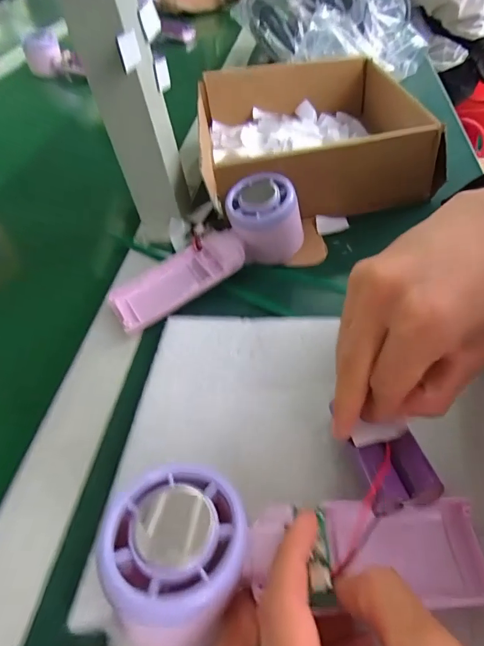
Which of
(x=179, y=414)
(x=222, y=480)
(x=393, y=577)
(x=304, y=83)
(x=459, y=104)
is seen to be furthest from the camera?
(x=459, y=104)

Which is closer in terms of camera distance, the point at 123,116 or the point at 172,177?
the point at 123,116

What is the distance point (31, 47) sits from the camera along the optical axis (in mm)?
683

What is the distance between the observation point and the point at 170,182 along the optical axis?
38.4 centimetres

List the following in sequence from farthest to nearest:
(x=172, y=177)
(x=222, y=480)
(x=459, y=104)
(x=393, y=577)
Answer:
(x=459, y=104) → (x=172, y=177) → (x=222, y=480) → (x=393, y=577)

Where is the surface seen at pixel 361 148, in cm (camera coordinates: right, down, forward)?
(10.0, -14.7, 33.2)

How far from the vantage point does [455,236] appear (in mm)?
187

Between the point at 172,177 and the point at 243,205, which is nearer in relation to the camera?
the point at 243,205

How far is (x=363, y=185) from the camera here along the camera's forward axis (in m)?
0.36

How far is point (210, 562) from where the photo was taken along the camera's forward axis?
0.570 feet

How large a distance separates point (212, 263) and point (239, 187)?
2.57 inches

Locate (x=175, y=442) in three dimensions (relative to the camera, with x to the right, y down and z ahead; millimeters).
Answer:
(-36, 66, 259)

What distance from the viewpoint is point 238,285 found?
348 millimetres

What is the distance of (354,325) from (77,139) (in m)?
0.79

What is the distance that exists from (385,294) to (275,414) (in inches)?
4.69

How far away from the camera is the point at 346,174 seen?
0.35 m

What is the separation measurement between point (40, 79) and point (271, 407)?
2.477 feet

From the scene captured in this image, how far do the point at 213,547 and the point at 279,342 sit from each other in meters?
0.14

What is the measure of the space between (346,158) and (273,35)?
0.34 meters

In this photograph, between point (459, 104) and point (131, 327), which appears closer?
point (131, 327)

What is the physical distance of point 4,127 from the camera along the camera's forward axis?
29.45 inches

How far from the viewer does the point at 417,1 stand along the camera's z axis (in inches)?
37.08

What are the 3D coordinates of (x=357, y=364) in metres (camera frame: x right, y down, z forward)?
(0.054, 0.018, 0.194)
